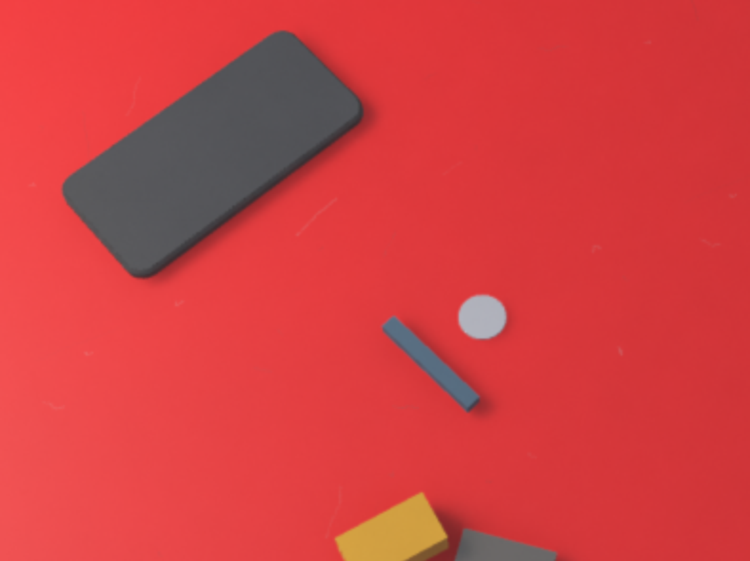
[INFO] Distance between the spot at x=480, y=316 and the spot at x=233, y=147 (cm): 16.5
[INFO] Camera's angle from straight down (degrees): 26
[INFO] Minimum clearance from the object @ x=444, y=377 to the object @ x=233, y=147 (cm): 10.2
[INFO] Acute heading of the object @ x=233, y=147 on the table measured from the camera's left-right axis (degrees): 40
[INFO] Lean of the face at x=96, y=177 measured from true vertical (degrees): 90
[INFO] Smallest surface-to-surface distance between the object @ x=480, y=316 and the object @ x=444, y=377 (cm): 2.1
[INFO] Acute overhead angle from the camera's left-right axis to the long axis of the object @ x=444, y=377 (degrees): 47
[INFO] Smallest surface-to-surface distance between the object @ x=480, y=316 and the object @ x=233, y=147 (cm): 11.9
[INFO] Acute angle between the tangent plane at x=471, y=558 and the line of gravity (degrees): 90
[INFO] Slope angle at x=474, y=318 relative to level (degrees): 0
